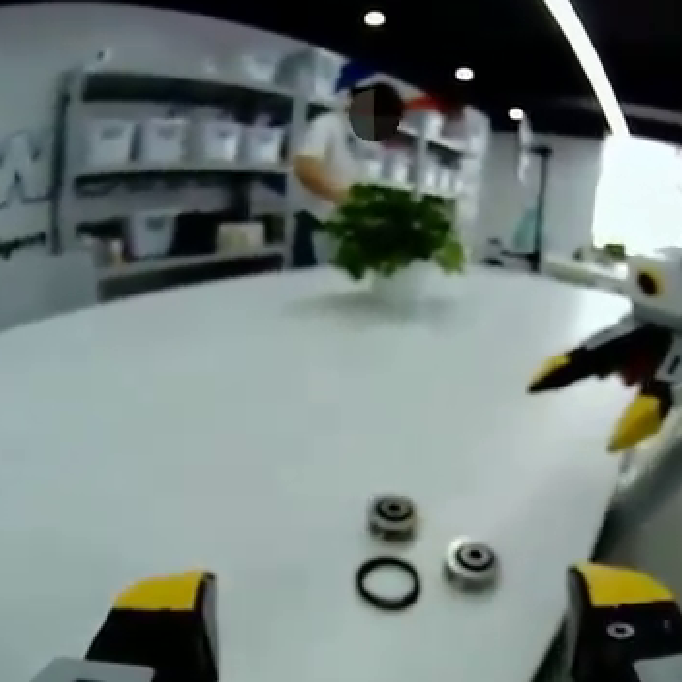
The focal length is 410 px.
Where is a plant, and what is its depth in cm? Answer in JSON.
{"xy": [384, 227], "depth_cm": 88.4}
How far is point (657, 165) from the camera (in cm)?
383.0
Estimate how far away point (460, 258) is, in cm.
96.4
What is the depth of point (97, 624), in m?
0.194
